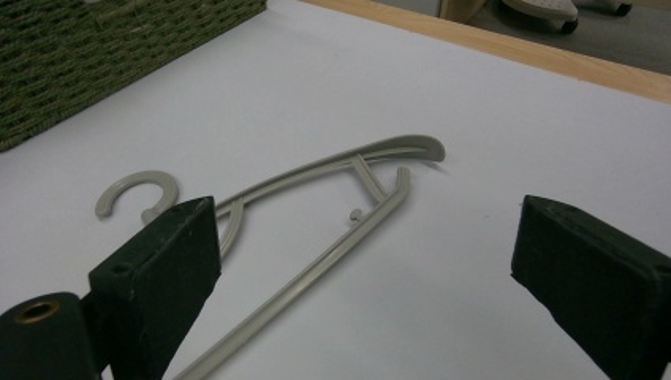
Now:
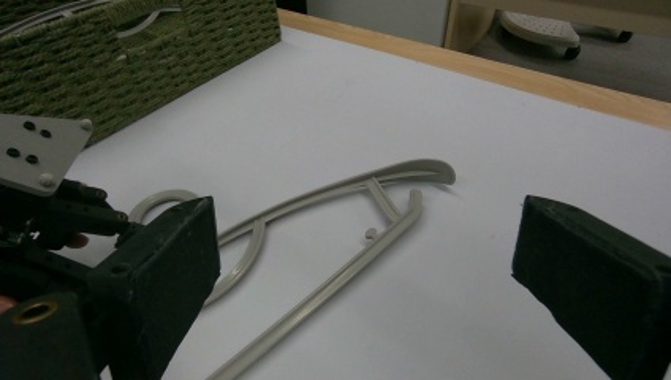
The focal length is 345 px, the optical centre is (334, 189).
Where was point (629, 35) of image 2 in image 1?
[627, 8]
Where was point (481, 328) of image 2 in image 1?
[472, 312]
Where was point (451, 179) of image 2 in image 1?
[441, 156]
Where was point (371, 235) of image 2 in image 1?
[356, 216]
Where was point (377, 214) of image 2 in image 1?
[362, 193]
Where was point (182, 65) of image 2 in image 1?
[159, 34]
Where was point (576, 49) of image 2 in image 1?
[574, 23]
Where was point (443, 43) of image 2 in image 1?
[439, 13]
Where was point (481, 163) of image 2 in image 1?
[475, 140]
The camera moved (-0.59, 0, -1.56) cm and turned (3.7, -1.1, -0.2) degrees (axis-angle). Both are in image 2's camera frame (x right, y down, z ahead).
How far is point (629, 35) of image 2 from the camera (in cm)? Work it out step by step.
Same point in image 1: (627, 8)
Lens distortion: small
With the camera's turn undone = (627, 8) rotated by (-3.7, 1.1, 0.2) degrees = (630, 34)
Disparity in x = 630 - 629 = 1 px, too small to triangulate
Depth by eye ≈ 163.4 cm
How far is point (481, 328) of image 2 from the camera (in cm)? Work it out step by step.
Same point in image 1: (472, 312)
Lens distortion: small
With the camera's turn undone = (472, 312) rotated by (-3.7, 1.1, 0.2) degrees = (483, 339)
Disparity in y = 339 - 328 = 11 px
Pixels from centre = 339 - 189 = 150 px
Depth = (focal length · move down - pixels from centre · move ahead) / disparity = (345 · 0 - 150 · (-1.56)) / 11 = (0 - (-234)) / 11 = 234 / 11 = 21.3 cm
